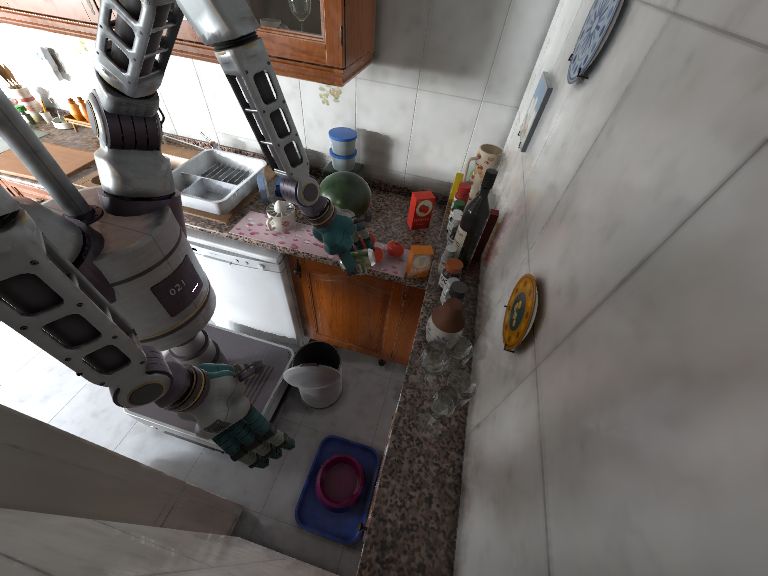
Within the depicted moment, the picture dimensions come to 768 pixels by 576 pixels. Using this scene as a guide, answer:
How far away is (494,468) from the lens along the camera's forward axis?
51.0cm

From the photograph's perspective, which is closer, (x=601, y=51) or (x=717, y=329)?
(x=717, y=329)

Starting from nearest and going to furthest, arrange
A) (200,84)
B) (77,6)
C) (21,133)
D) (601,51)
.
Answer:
(601,51)
(21,133)
(77,6)
(200,84)

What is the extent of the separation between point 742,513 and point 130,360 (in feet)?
2.05

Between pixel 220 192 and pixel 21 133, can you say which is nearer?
pixel 21 133

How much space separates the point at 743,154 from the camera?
216mm

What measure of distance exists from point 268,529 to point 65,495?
42.98 inches

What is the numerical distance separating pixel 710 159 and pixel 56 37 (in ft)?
8.39

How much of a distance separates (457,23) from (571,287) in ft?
3.79

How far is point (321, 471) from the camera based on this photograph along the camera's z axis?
147.3 cm

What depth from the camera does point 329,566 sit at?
1.31m

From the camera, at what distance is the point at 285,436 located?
2.348 feet

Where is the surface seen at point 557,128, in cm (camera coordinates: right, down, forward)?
(37.3, -34.3, 65.3)

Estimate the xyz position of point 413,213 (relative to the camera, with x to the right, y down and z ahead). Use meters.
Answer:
(0.133, -0.335, 1.365)

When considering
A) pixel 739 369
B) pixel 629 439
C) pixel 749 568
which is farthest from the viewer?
pixel 629 439

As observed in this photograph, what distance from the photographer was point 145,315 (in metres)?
0.87

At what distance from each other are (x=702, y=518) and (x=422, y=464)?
1.894 feet

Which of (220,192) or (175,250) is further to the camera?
(220,192)

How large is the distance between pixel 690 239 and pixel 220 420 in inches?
28.50

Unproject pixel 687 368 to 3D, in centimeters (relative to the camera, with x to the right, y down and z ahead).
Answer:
(21.6, 5.7, 21.6)

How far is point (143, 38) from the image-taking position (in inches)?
21.84

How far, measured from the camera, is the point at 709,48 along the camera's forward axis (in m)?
0.28

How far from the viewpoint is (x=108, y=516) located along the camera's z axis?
655 mm
